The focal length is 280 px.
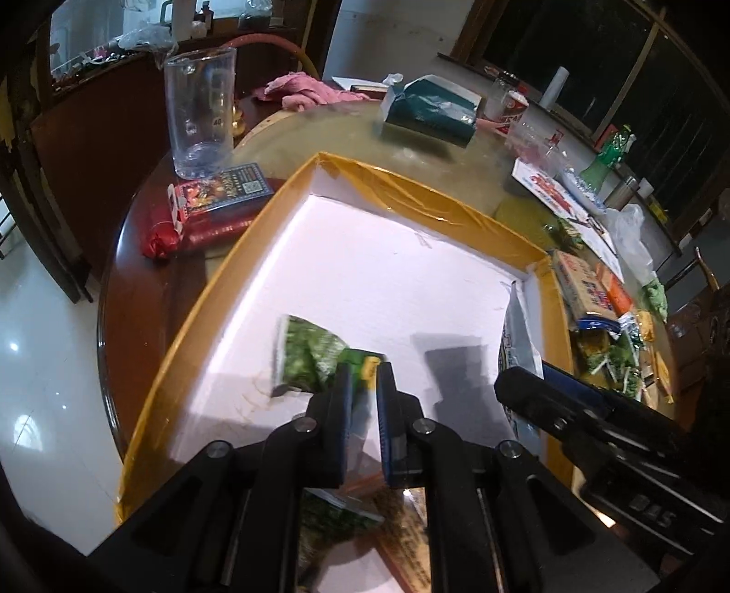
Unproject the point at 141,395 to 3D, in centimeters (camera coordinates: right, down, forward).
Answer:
(-15.3, 6.7, 14.0)

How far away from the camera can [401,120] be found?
35.9 cm

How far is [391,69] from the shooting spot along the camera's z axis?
125.9 centimetres

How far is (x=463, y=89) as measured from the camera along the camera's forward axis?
336 mm

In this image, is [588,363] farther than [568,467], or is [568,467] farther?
[588,363]

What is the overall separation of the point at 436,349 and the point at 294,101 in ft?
1.491

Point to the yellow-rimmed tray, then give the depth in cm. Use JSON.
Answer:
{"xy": [428, 195], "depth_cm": 21.4}

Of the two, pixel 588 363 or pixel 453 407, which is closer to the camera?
pixel 453 407

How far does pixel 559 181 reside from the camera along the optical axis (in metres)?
0.518

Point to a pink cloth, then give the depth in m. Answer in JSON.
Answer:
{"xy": [305, 92], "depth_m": 0.392}

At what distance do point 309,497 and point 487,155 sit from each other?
1.972 ft

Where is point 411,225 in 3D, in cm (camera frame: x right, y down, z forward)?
(3.9, -6.1, 23.4)

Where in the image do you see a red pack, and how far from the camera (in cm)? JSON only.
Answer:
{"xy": [212, 205], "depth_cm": 20.2}

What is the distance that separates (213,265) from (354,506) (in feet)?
0.651

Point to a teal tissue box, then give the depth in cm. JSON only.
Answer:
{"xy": [428, 108], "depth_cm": 34.4}

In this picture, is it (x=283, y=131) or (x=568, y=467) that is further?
(x=283, y=131)

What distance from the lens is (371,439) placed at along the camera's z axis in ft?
0.429

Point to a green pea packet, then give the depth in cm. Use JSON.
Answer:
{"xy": [314, 360], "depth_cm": 13.2}

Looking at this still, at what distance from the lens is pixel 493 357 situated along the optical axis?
188 millimetres

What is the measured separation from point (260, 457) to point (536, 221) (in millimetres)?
436

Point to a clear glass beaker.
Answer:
[199,118]

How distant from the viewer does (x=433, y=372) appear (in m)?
0.170

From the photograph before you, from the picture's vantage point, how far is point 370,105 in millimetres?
451
